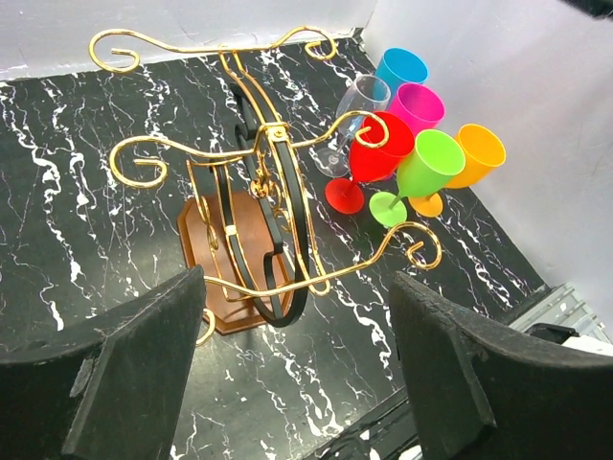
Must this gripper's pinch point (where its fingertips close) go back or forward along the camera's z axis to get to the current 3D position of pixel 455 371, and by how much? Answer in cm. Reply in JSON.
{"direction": "back", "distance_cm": 6.5}

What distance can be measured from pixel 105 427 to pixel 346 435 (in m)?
0.479

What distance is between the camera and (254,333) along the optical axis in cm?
51.4

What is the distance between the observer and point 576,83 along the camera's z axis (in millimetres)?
582

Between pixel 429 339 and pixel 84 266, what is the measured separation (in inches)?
19.95

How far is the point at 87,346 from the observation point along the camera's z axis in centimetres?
7.4

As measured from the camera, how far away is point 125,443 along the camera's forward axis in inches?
3.30

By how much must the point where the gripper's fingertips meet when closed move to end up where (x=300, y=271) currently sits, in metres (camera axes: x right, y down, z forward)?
(0.002, 0.013, 0.160)

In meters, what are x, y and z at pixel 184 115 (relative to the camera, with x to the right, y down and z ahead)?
(-0.203, -0.206, 0.659)

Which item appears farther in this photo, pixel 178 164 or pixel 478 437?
pixel 178 164

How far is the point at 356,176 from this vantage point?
1.921 feet

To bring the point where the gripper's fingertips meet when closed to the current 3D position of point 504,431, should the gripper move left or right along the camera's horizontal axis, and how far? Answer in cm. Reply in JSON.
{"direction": "right", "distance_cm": 3.8}

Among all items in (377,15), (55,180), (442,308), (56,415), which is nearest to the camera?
(56,415)

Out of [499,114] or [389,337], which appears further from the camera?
[499,114]

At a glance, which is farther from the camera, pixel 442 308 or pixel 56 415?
pixel 442 308

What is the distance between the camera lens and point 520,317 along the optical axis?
65.3cm

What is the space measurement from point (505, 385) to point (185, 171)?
59.8cm

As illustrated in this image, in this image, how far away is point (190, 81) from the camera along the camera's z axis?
70.0 centimetres

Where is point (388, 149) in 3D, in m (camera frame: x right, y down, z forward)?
(0.136, -0.128, 0.575)

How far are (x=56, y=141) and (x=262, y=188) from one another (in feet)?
1.316

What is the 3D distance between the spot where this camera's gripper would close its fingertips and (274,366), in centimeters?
38.7

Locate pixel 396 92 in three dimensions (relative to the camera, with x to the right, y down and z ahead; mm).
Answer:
(151, -220, 587)

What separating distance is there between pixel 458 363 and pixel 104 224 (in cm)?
54.4

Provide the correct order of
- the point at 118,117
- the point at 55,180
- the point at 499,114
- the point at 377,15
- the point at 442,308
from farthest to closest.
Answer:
the point at 377,15 → the point at 499,114 → the point at 118,117 → the point at 55,180 → the point at 442,308

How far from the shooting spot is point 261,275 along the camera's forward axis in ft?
1.775

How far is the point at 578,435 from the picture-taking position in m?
0.052

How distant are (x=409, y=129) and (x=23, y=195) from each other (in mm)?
556
